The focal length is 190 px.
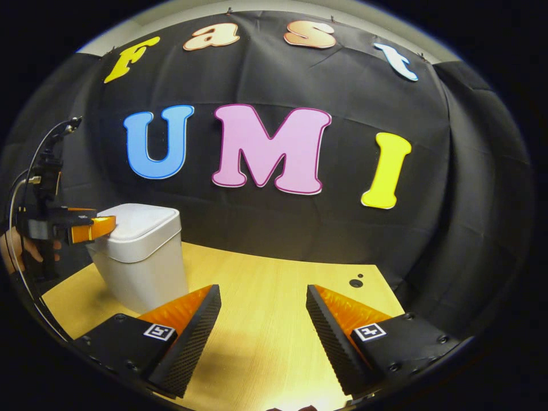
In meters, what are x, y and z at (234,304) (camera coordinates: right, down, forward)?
(-0.104, 0.316, 0.432)

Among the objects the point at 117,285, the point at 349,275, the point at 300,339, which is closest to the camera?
the point at 117,285

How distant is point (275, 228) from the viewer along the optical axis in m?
0.635

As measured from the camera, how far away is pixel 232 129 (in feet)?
1.617

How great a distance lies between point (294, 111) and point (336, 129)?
13.9 centimetres

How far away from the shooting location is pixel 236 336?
12.46 inches

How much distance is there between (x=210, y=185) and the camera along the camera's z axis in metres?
0.575

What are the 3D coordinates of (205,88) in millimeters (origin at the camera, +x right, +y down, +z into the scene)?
(-208, -436, 441)

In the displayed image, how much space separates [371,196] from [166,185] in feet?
2.401

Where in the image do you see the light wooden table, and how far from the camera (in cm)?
(267,297), 48.0 cm

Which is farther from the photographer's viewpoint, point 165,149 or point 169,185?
point 169,185

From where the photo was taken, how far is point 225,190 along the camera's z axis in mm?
580

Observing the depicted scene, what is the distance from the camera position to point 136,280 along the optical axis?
23.9cm

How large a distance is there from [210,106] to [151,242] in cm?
47.6

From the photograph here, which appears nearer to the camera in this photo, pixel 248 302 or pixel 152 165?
pixel 248 302

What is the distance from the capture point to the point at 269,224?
2.064 feet

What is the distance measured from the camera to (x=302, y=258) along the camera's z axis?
689 mm

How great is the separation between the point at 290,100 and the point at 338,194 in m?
0.372

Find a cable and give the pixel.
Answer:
(15,198)
